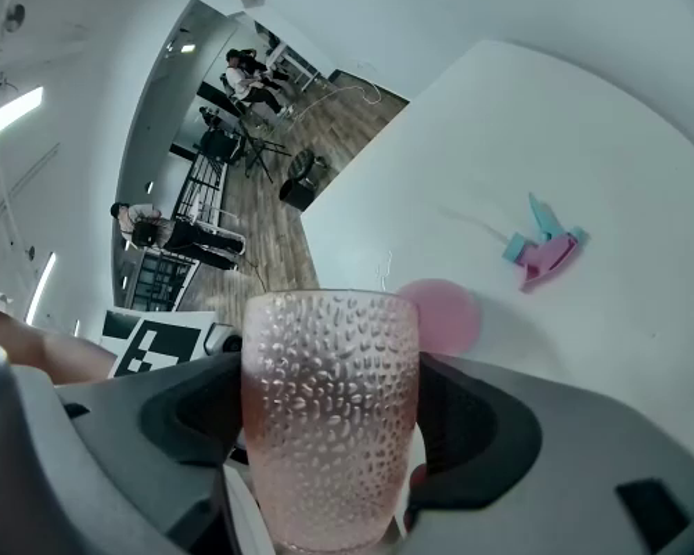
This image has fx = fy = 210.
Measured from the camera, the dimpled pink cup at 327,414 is 0.06 meters away.
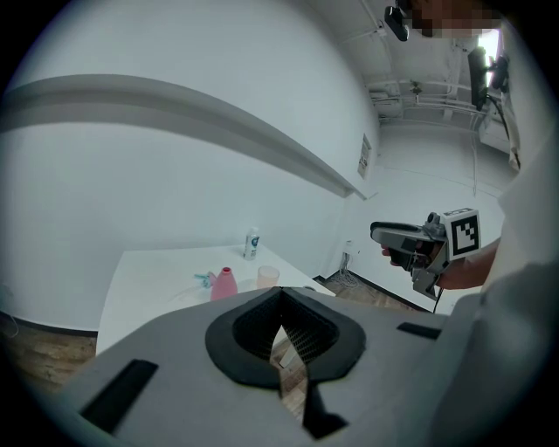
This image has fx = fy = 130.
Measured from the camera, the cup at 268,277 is 0.43 meters away.
